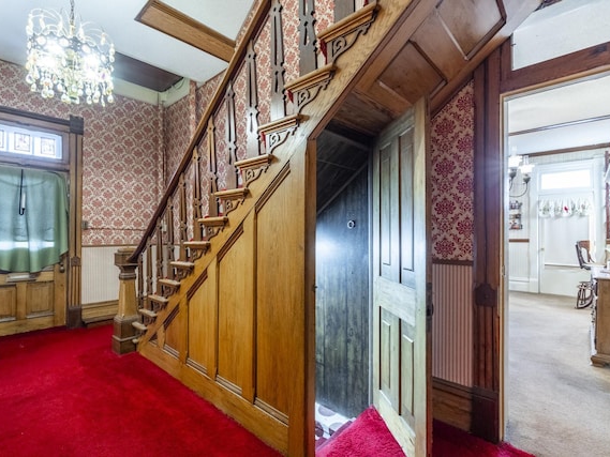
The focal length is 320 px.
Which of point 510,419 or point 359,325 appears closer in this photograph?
point 510,419

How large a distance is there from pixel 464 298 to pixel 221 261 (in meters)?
1.60

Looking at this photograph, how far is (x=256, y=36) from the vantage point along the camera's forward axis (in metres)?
1.90

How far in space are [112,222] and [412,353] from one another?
4.27 meters

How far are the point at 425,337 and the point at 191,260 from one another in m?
1.58

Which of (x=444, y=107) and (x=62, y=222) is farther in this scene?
(x=62, y=222)

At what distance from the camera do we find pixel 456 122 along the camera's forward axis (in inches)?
83.8

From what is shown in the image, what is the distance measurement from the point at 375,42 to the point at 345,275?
2.08m

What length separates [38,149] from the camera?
3765mm

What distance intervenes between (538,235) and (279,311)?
7730 mm

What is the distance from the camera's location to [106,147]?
433 cm

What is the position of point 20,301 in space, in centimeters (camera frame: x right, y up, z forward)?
(-336, -86, 364)

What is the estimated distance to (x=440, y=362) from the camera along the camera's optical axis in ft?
7.19

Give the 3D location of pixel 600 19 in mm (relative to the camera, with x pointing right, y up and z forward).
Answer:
(1592, 1127, 1758)

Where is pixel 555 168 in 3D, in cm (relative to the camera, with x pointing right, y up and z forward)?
(545, 131, 708)

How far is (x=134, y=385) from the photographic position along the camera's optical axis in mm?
2241

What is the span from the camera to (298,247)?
154 centimetres

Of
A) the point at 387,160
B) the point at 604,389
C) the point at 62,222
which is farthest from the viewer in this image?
the point at 62,222

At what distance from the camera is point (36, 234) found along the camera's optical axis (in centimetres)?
371

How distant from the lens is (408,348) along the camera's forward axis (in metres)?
1.81

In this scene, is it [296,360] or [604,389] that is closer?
[296,360]

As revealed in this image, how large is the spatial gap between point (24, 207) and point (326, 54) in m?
4.01

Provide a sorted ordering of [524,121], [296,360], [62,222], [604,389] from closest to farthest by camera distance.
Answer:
[296,360] < [604,389] < [62,222] < [524,121]
